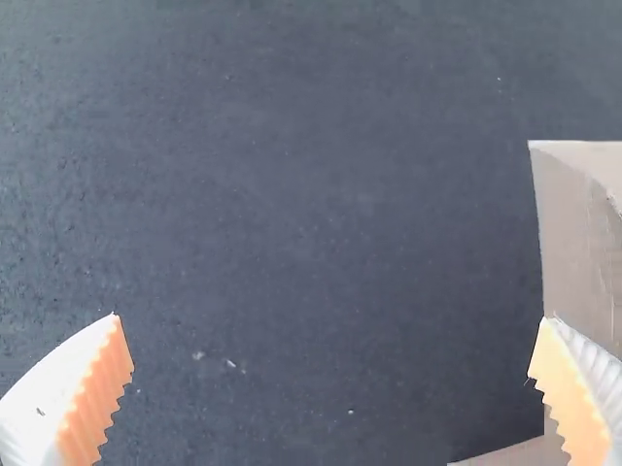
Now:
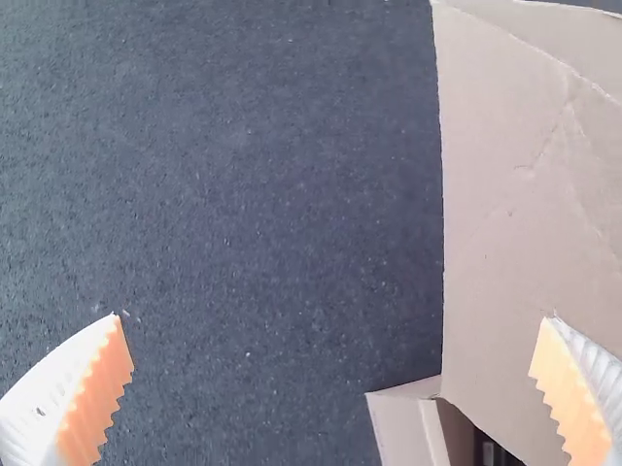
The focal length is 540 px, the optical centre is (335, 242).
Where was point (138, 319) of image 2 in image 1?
[243, 371]
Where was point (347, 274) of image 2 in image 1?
[453, 345]
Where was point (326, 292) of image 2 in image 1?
[433, 361]
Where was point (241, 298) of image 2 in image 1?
[354, 361]
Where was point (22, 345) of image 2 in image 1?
hidden
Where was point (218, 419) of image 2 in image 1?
out of view
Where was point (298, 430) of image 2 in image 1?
out of view
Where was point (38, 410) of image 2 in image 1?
on the gripper
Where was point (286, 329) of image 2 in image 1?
[394, 393]
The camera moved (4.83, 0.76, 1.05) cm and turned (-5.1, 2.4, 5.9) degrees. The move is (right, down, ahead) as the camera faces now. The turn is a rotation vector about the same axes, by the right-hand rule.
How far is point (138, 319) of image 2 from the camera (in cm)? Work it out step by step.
Match in image 1: (243, 371)
Lens distortion: too large to triangulate
Depth ~ 24.2 cm
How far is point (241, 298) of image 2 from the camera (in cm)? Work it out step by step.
Match in image 1: (354, 361)
Lens distortion: small
Without the rotation = (354, 361) rotated by (5.1, -2.4, -5.9) degrees = (341, 310)
Parallax in x = 341 - 241 = 100 px
Pixels from centre = 341 - 335 = 6 px
Depth = (focal length * move right - pixels from centre * move ahead) / parallax = (540 * 4.83 - 6 * 1.05) / 100 = (2608.2 - 6.3) / 100 = 2601.9 / 100 = 26.0 cm
